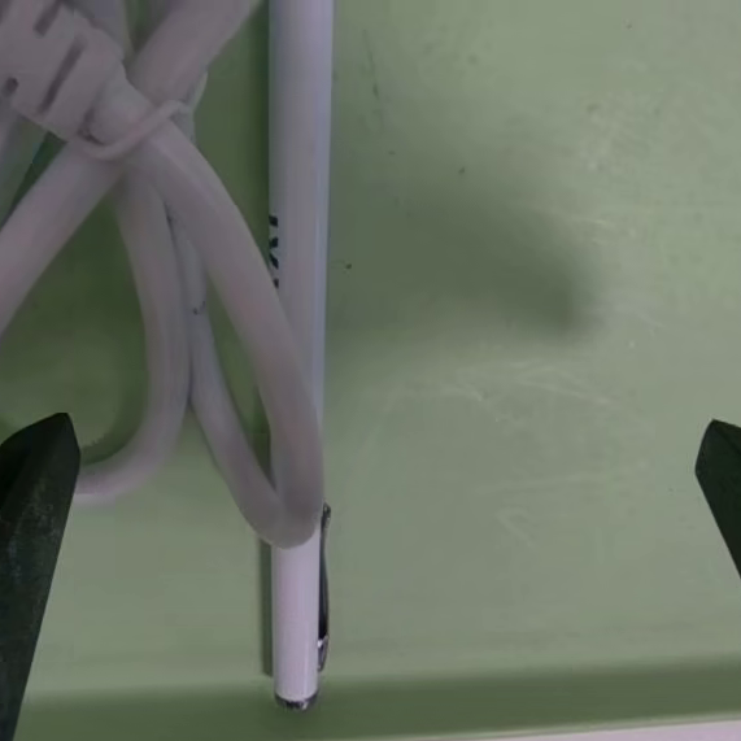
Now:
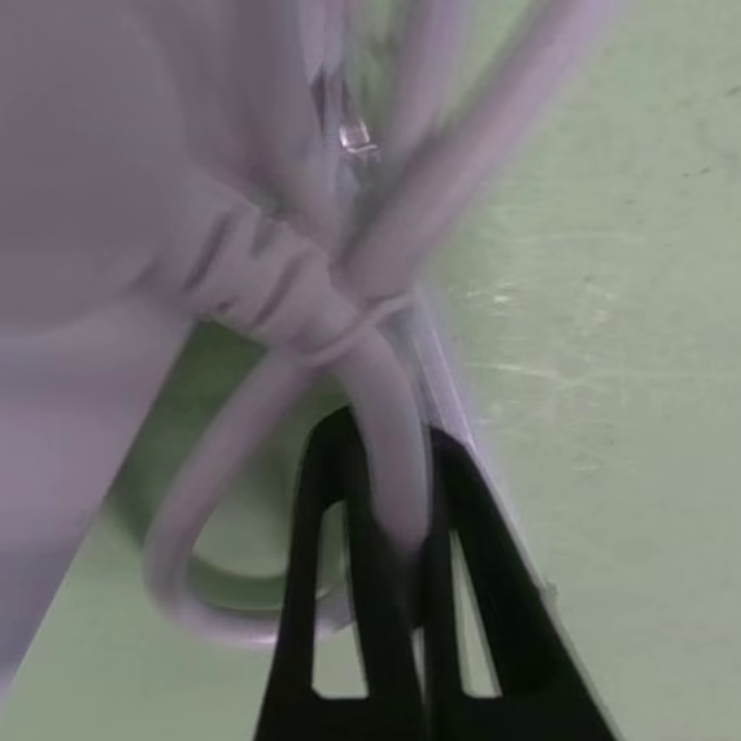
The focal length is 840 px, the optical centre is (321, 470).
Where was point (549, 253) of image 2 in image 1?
[551, 80]
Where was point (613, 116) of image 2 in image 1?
out of view
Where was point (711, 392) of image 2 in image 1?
[718, 231]
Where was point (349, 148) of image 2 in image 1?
out of view
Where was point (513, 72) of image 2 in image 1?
out of view
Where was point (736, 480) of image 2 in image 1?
out of view
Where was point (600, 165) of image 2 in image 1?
out of view
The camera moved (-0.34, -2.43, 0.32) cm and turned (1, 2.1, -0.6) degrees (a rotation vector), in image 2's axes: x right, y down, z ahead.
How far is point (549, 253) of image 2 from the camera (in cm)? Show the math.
In image 1: (551, 80)
Lens distortion: small
Corrected for the turn = (551, 80) rotated by (-1, -2.1, 0.6) degrees = (520, 103)
Disparity in y = 103 − 253 = -150 px
Pixels from centre = 103 − 470 = -367 px
Depth = (focal length × move down − pixels from centre × move ahead) / disparity = (840 × (-2.43) − (-367) × 0.32) / (-150) = (-2041.2 − (-117.44)) / (-150) = -1923.76 / (-150) = 12.8 cm
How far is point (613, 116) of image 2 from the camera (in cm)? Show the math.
In image 1: out of view, so can't triangulate
Depth by eye ≈ 11.8 cm
